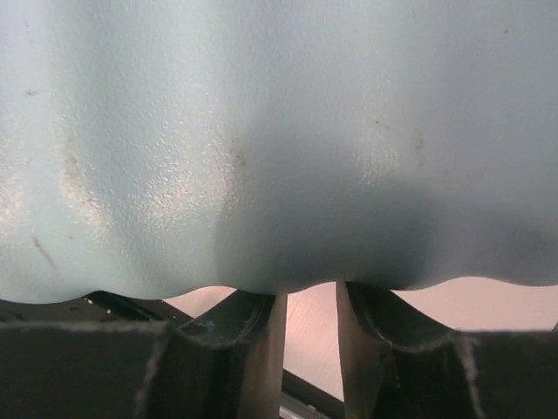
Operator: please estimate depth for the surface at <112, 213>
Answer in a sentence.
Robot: The surface at <112, 213> sits 0.092 m from the camera.
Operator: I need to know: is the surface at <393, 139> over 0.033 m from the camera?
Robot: Yes.
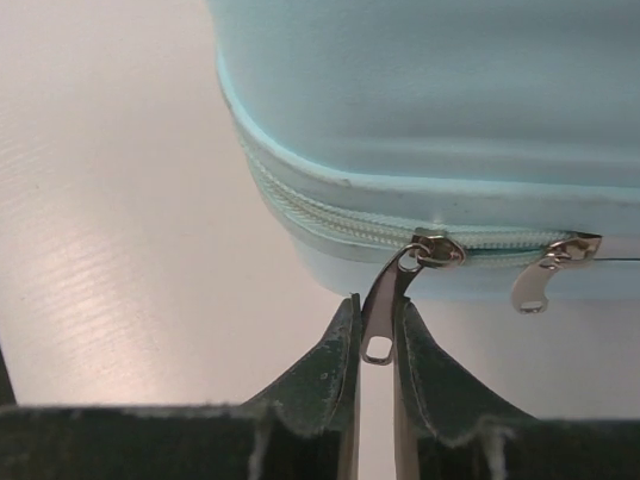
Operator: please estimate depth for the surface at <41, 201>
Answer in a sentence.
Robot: The surface at <41, 201> sits 0.291 m from the camera.
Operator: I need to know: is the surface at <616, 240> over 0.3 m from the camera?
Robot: No.
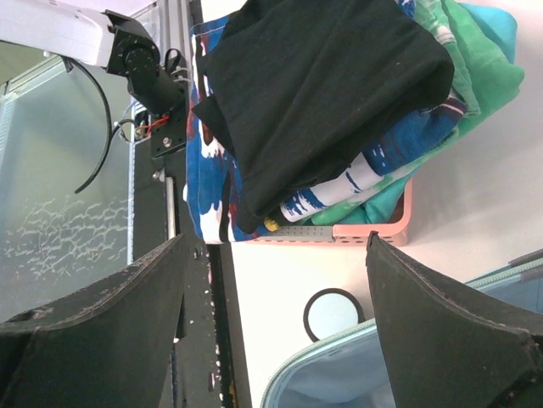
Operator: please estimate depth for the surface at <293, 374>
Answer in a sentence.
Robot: The surface at <293, 374> sits 0.254 m from the camera.
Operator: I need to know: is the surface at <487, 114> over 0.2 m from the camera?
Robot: Yes.
